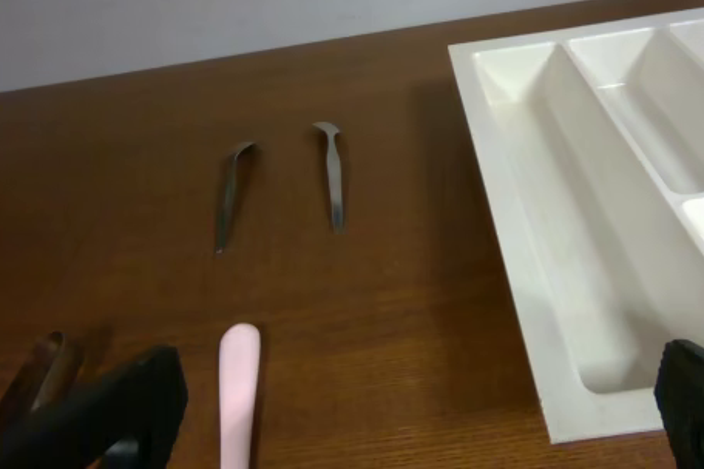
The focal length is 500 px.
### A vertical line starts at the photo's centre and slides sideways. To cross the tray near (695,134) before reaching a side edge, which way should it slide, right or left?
right

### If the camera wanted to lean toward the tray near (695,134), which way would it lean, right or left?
right

